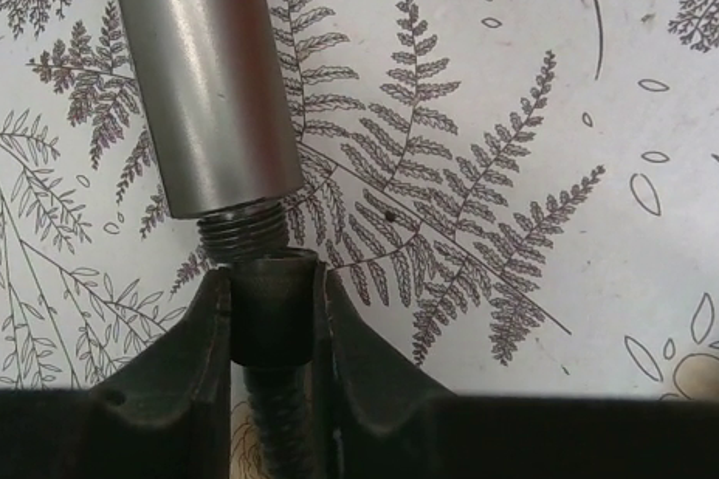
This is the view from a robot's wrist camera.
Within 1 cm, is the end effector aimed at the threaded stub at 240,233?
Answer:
No.
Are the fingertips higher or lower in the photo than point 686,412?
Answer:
Higher.
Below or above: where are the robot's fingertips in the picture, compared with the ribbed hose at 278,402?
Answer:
Above.
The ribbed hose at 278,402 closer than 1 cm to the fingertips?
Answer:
No.
